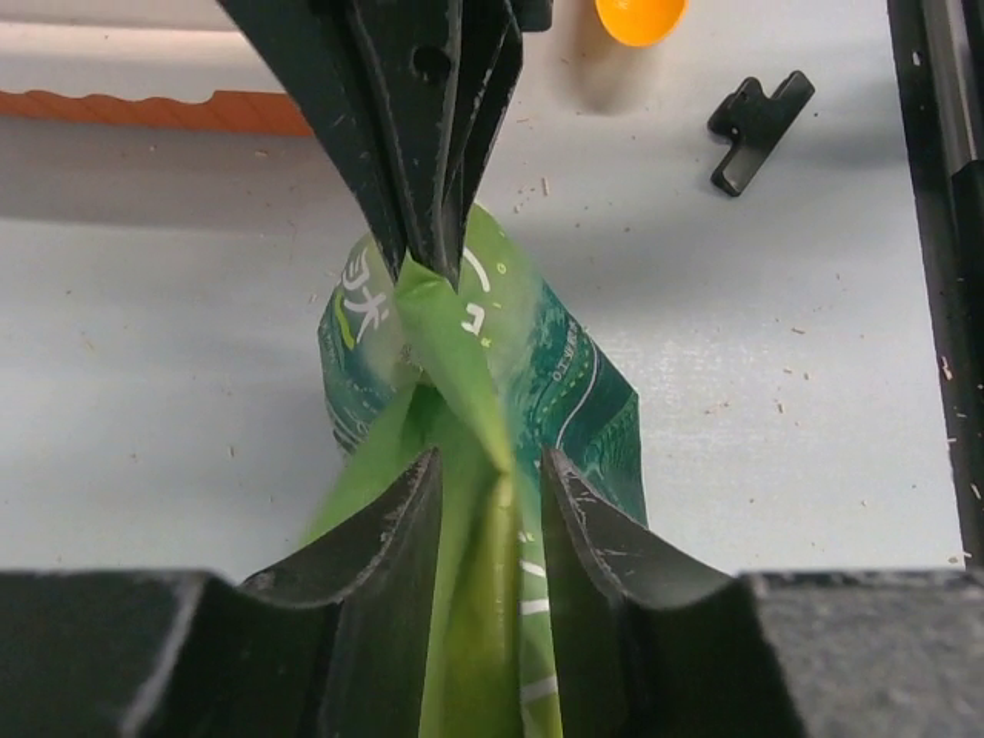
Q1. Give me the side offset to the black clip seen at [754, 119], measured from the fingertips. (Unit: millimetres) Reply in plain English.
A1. In the left-right direction, the black clip seen at [754, 119] is displaced from the claw by 168 millimetres right.

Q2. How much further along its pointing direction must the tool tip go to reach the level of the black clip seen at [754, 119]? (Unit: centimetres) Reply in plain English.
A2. The approach depth from the fingertips to the black clip seen at [754, 119] is about 28.8 centimetres.

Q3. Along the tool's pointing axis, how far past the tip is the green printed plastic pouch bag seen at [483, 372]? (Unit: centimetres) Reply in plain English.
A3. Measured along the approach axis, the fingertips are short of the green printed plastic pouch bag seen at [483, 372] by 3.6 centimetres.

